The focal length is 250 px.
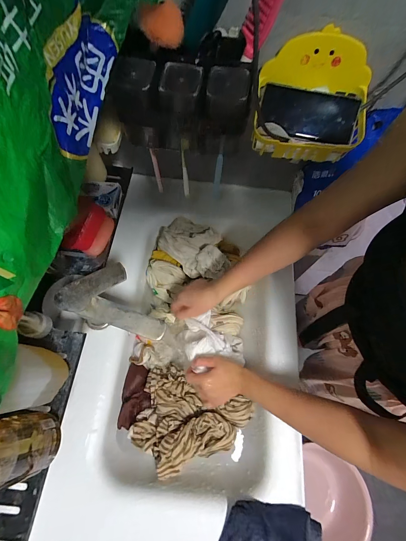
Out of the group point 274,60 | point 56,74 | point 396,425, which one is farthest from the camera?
point 274,60

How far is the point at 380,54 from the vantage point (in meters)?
0.40

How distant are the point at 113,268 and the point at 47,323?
0.13m

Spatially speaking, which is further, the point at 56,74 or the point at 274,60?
the point at 274,60

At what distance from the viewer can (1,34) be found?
16.0cm

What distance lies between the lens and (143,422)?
51.1 centimetres

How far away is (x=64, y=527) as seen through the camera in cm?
43.5

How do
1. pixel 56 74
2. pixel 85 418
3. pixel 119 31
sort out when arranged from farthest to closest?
pixel 85 418 > pixel 119 31 > pixel 56 74

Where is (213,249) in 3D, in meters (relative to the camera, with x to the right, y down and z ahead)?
(0.026, -0.052, 0.610)

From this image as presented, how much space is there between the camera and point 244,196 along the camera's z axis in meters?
0.69

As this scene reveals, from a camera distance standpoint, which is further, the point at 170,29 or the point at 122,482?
the point at 122,482

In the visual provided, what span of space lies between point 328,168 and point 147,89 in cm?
40.6

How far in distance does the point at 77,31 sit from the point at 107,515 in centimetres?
72.1

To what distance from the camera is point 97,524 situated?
1.468 feet

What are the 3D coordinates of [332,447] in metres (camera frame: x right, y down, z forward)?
(0.183, 0.249, 0.351)

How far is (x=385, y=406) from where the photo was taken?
0.44m

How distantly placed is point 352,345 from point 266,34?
0.53m

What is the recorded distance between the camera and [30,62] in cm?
18.4

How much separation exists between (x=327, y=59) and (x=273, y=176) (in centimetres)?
26.6

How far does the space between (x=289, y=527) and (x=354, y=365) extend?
0.943 ft

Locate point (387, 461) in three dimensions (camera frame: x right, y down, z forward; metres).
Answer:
(0.222, 0.230, 0.300)

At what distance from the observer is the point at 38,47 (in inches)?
7.57

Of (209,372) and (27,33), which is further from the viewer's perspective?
(209,372)
